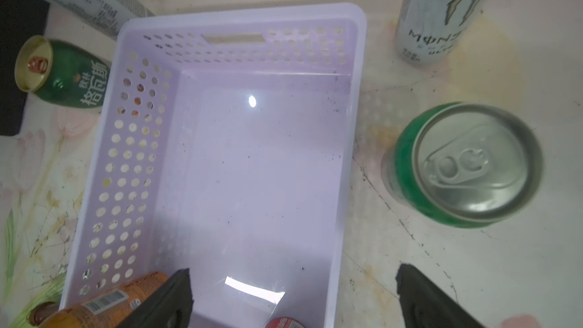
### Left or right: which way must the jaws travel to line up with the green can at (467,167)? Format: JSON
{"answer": "right"}

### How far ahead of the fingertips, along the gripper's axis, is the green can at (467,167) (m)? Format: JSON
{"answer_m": 0.034}

